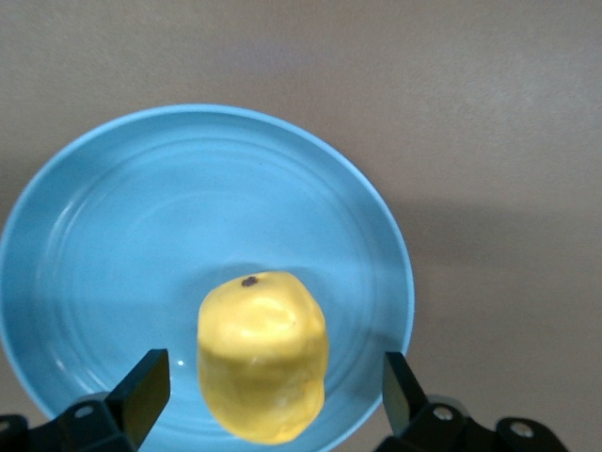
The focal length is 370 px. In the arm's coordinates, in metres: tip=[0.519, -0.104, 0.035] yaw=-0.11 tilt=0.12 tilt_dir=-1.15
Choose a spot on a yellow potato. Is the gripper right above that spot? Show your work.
Yellow potato: pixel (264, 356)
Going straight down, the gripper lands at: (279, 360)
Offset right in the picture ≈ -0.007 m
Offset up in the picture ≈ 0.005 m
Picture right, in the arm's axes = (cos(yaw), sin(yaw)) = (cos(-0.11), sin(-0.11)) = (0.994, -0.110)
Picture up, in the arm's axes = (-sin(yaw), cos(yaw)) = (0.110, 0.994)
Move = offset right · picture right + offset up · picture up = -0.007 · (0.994, -0.110) + 0.005 · (0.110, 0.994) = (-0.006, 0.006) m
Target = tip + move = (0.519, -0.104) + (-0.006, 0.006) = (0.513, -0.098) m
Distance to move = √((-0.006)² + 0.006²) = 0.008 m
Lined up (within 0.02 m)? 0.008 < 0.02, so yes
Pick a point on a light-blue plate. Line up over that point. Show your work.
Light-blue plate: pixel (114, 217)
Going straight down, the gripper lands at: (279, 360)
Offset right in the picture ≈ -0.081 m
Offset up in the picture ≈ 0.059 m
Picture right, in the arm's axes = (cos(yaw), sin(yaw)) = (cos(-0.11), sin(-0.11)) = (0.994, -0.110)
Picture up, in the arm's axes = (-sin(yaw), cos(yaw)) = (0.110, 0.994)
Move = offset right · picture right + offset up · picture up = -0.081 · (0.994, -0.110) + 0.059 · (0.110, 0.994) = (-0.074, 0.068) m
Target = tip + move = (0.519, -0.104) + (-0.074, 0.068) = (0.445, -0.036) m
Distance to move = √((-0.074)² + 0.068²) = 0.100 m
Already lined up (within 0.02 m)? 0.100 ≥ 0.02, so no
